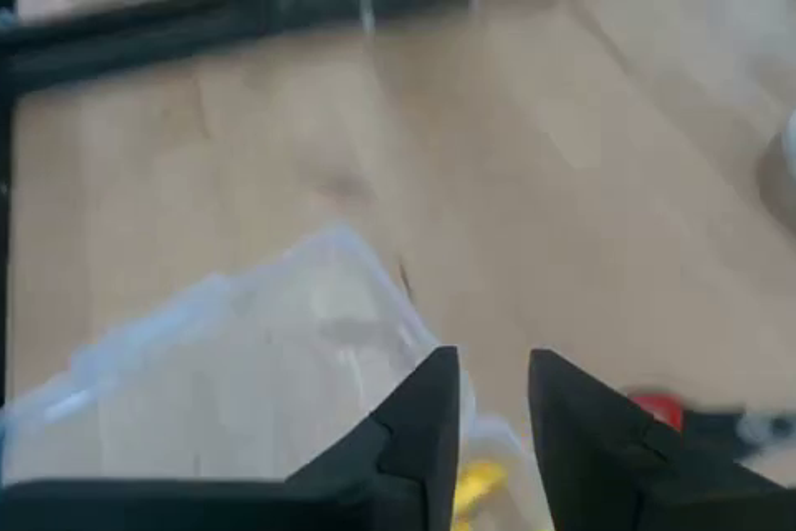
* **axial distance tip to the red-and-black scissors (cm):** 13.1
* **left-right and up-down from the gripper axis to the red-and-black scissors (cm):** right 14.1 and down 10.2
